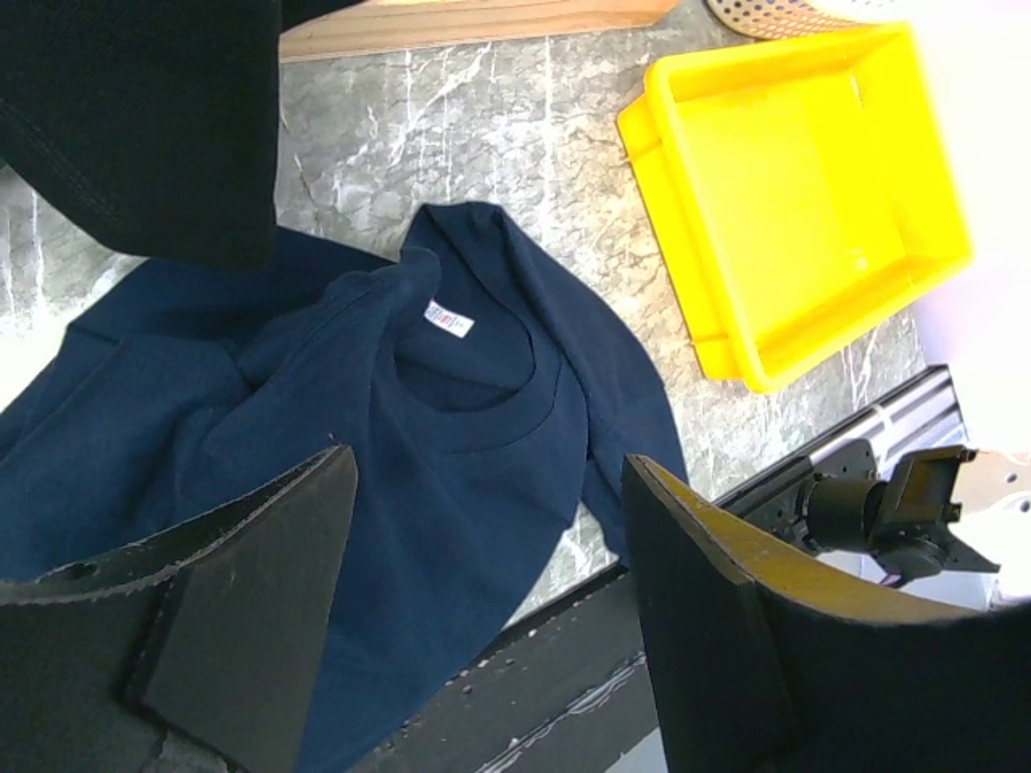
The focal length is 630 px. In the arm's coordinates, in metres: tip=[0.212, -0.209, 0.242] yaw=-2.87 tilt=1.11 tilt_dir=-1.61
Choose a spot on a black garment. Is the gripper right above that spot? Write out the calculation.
Black garment: pixel (140, 103)
Where the gripper would land: (285, 470)
Error right in the picture ≈ -0.078 m
Error up in the picture ≈ 0.085 m
Picture right, in the arm's axes = (cos(yaw), sin(yaw)) = (cos(-2.87), sin(-2.87)) = (-0.963, -0.268)
Picture up, in the arm's axes = (-sin(yaw), cos(yaw)) = (0.268, -0.963)
Move = error right * picture right + error up * picture up = -0.078 * (-0.963, -0.268) + 0.085 * (0.268, -0.963) = (0.098, -0.061) m
New position = tip + move = (0.212, -0.209) + (0.098, -0.061) = (0.310, -0.270) m
Length of the move = sqrt(0.098^2 + (-0.061)^2) = 0.115 m
Lined up (within 0.02 m)? 0.115 >= 0.02, so no
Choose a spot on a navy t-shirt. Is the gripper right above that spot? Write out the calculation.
Navy t-shirt: pixel (488, 393)
Where the gripper would land: (285, 470)
Error right in the picture ≈ 0.090 m
Error up in the picture ≈ 0.042 m
Picture right, in the arm's axes = (cos(yaw), sin(yaw)) = (cos(-2.87), sin(-2.87)) = (-0.963, -0.268)
Picture up, in the arm's axes = (-sin(yaw), cos(yaw)) = (0.268, -0.963)
Move = error right * picture right + error up * picture up = 0.090 * (-0.963, -0.268) + 0.042 * (0.268, -0.963) = (-0.075, -0.065) m
New position = tip + move = (0.212, -0.209) + (-0.075, -0.065) = (0.137, -0.274) m
Length of the move = sqrt((-0.075)^2 + (-0.065)^2) = 0.099 m
Lined up (within 0.02 m)? 0.099 >= 0.02, so no
